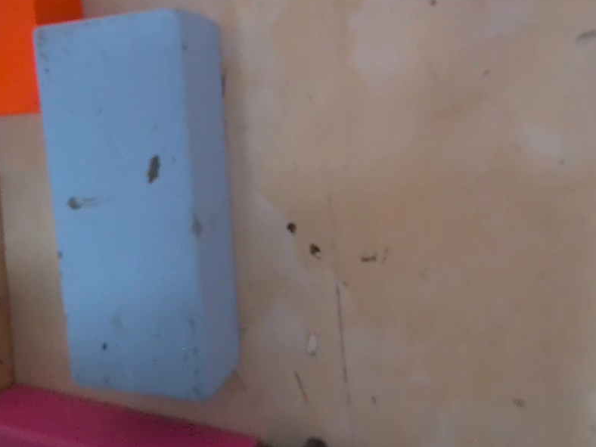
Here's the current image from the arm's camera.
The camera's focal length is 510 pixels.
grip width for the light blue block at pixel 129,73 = 3.1 cm.
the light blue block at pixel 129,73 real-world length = 5.9 cm.
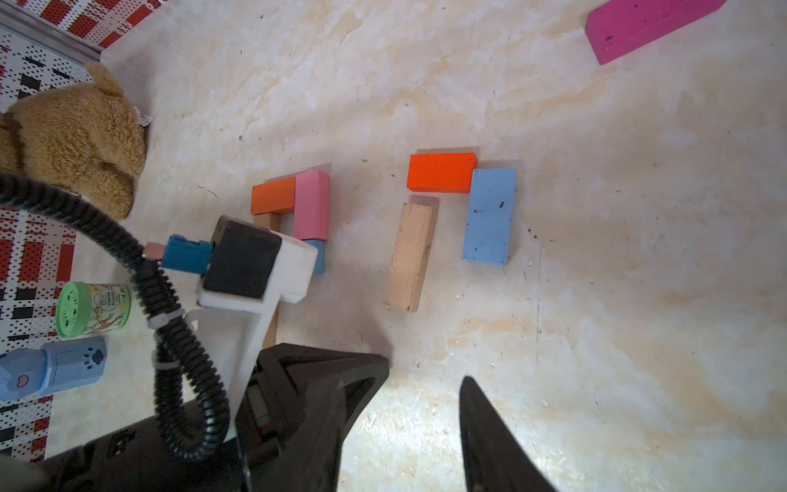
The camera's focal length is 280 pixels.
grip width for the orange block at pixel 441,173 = 2.7 cm.
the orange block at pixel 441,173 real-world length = 4.8 cm.
